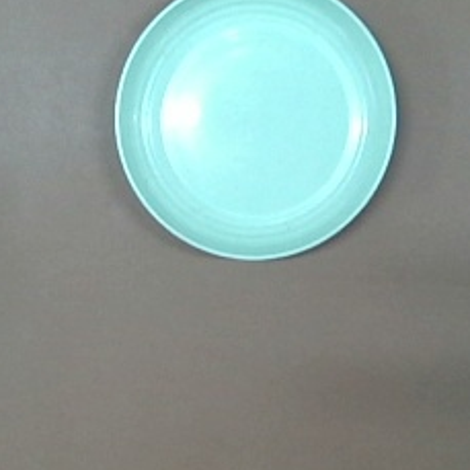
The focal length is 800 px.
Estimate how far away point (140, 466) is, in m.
0.63
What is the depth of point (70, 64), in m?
0.58
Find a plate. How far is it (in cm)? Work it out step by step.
Position in the image: (257, 97)
Opposite edges: (115, 116), (395, 116)
Size in pixels = 395 - 115 = 280 px
True size ~ 19.8 cm
Depth = focal length * true size / size in pixels = 800 * 19.8 / 280 = 56.6 cm
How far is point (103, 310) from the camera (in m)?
0.61
